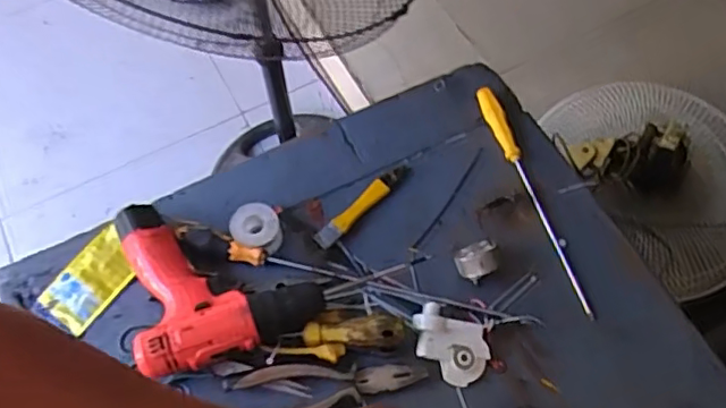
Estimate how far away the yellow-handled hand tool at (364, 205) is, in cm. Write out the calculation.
Edges: (318, 245), (405, 165)
Real span parallel to the image plane ≈ 13.5 cm
Span in the image = √((405 - 318)² + (245 - 165)²) = 118 px
Focal length ≈ 640 px
Distance = focal length × real span / span in the image = 640 × 13.5 / 118 = 73.2 cm
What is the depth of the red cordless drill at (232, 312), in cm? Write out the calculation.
Edges: (114, 219), (324, 308)
Real span parallel to the image plane ≈ 24.0 cm
Span in the image = √((324 - 114)² + (308 - 219)²) = 228 px
Distance = focal length × real span / span in the image = 640 × 24.0 / 228 = 67.4 cm
